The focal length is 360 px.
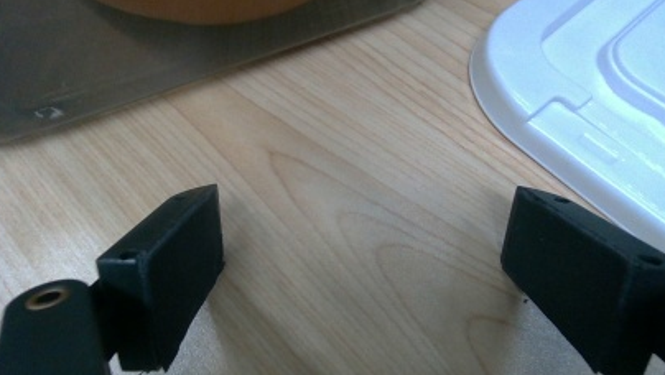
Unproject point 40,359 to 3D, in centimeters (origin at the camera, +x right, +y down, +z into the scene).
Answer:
(-3.8, 2.2, 4.5)

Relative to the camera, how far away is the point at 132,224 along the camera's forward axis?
0.105 m

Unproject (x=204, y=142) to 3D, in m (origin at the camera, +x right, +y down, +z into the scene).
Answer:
(-0.043, -0.015, 0.119)

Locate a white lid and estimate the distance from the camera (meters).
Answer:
(603, 101), 0.117 meters

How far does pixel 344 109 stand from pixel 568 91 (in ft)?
0.238

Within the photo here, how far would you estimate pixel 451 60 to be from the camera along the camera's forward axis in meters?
0.139

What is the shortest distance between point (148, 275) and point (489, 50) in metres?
0.125

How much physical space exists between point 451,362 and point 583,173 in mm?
69

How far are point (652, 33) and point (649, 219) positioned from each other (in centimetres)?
7.8

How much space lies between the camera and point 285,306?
9.5cm

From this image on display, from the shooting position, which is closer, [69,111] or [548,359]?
[548,359]

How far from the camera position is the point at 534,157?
117 mm

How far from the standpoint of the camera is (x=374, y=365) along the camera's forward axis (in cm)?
8.8

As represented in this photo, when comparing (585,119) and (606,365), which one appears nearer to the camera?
(606,365)

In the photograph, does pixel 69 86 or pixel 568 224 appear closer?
pixel 568 224

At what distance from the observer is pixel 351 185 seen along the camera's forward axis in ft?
0.368

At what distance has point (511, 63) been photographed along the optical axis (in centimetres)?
12.2

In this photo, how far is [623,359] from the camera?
0.201ft
